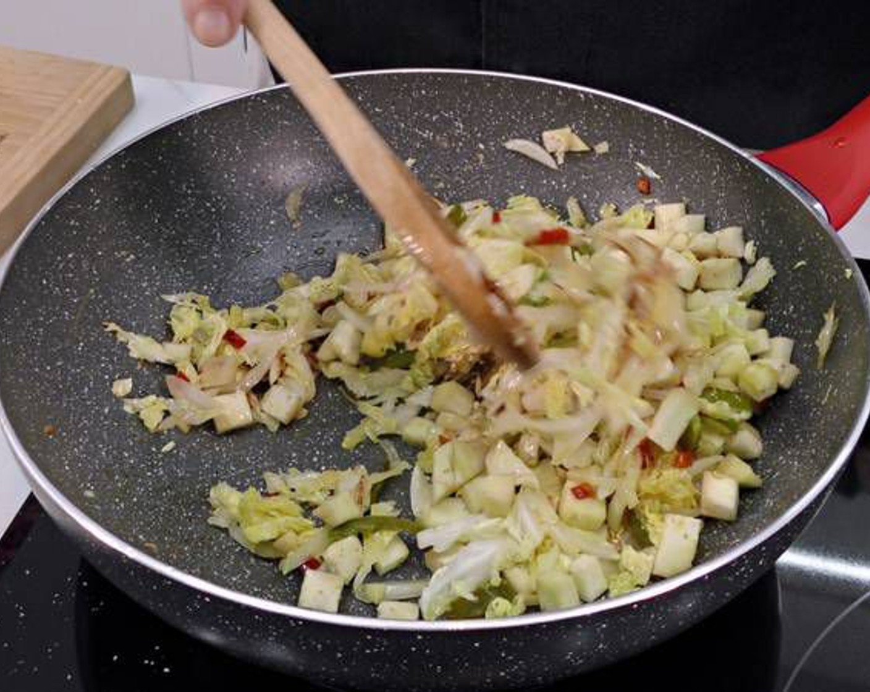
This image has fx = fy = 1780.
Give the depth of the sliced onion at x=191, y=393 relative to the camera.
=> About 59.5 centimeters.
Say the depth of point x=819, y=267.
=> About 58.5 centimeters.
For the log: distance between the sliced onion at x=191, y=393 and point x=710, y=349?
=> About 17.3 centimeters.
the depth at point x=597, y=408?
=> About 55.8 centimeters.
